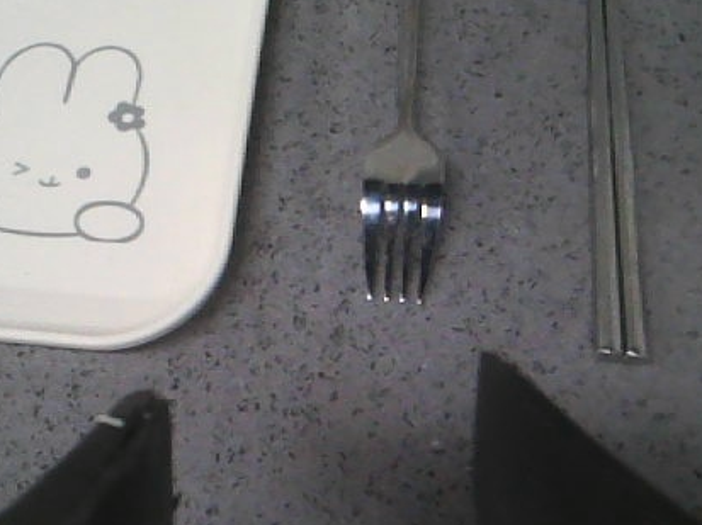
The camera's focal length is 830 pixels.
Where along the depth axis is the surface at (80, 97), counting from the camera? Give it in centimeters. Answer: 26.7 centimeters
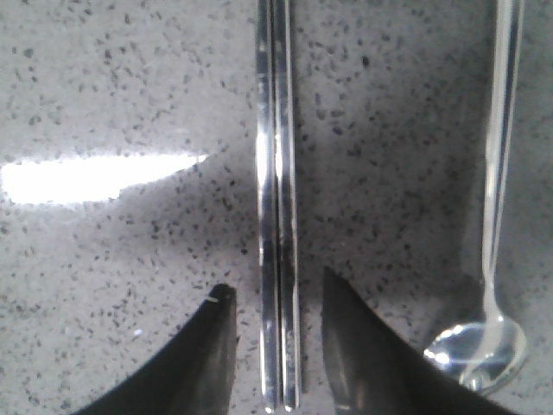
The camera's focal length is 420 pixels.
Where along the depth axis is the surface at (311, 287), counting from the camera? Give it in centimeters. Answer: 14.4 centimeters
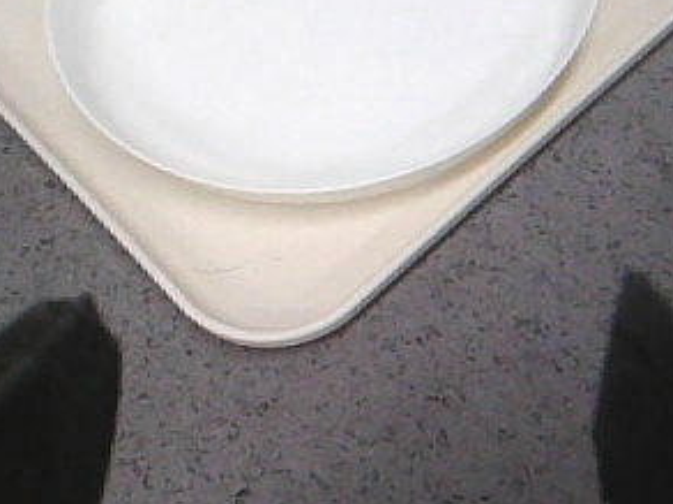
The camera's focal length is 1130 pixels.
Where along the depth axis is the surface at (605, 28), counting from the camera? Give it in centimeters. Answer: 35.6 centimeters
